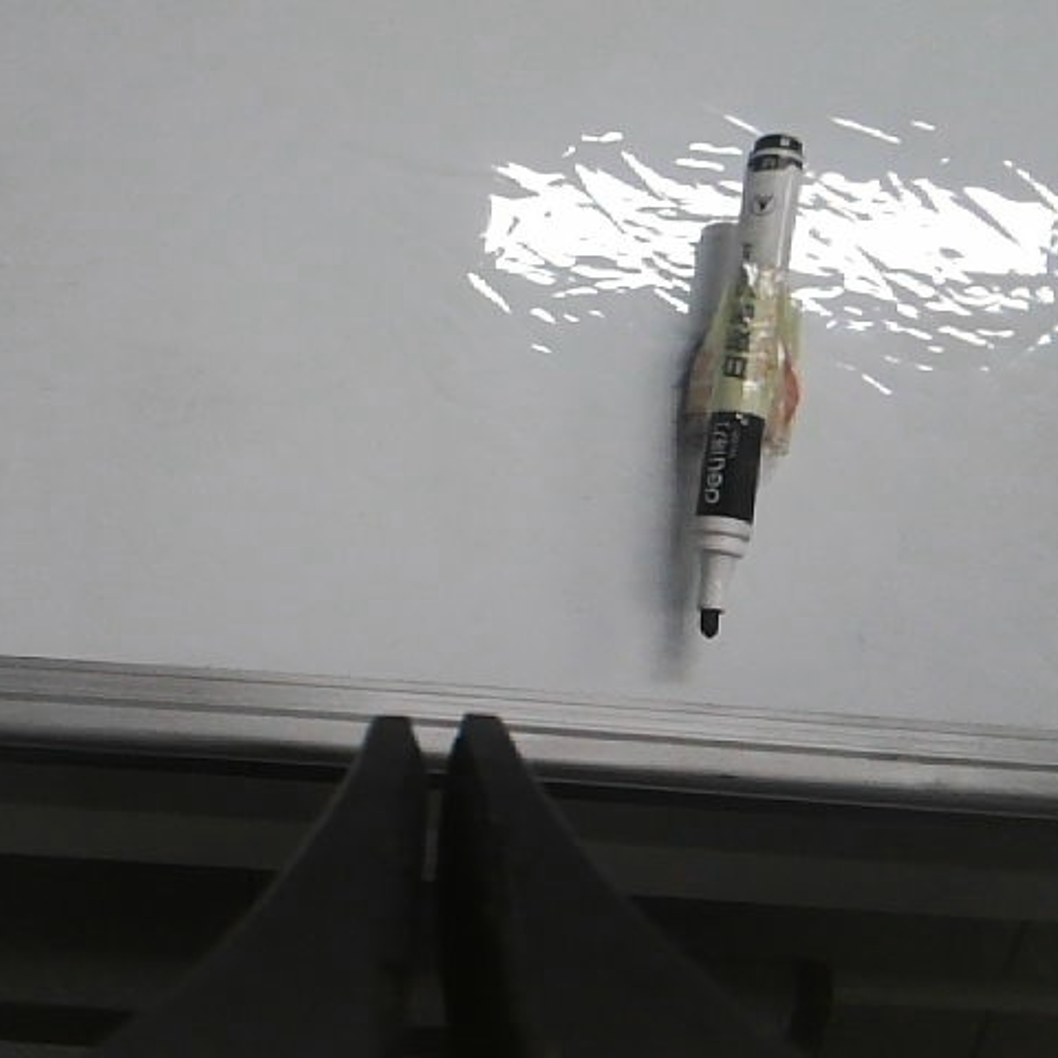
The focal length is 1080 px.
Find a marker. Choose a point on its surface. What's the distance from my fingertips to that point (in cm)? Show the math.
Where the fingertips would meet: pixel (436, 794), depth ~ 11.6 cm
Marker: pixel (743, 384), depth ~ 28.2 cm
Ahead = object depth - fingertip depth = 28.2 - 11.6 = 16.6 cm
Right of the fingertips ~ 7.9 cm
Down from the fingertips ~ -5.9 cm
Total distance = sqrt(ahead**2 + right**2 + down**2) = sqrt(16.6**2 + 7.9**2 + (-5.9)**2) = 19.3 cm
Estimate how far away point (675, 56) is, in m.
0.333
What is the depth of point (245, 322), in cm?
30.4
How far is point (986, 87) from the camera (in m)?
0.337
